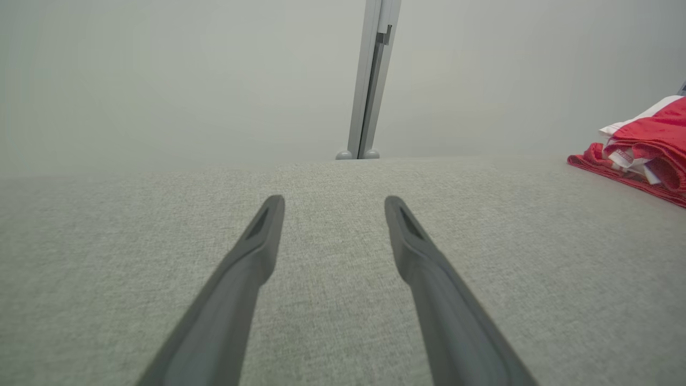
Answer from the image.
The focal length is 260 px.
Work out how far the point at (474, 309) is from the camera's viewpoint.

2.4 inches

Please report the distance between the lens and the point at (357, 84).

21.1 inches

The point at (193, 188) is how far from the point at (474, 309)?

9.0 inches

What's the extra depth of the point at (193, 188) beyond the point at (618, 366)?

4.2 inches

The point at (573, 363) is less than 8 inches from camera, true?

yes

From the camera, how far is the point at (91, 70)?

16.2 inches

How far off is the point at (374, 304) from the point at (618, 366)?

4.8 inches

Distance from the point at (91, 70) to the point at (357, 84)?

18.1 inches

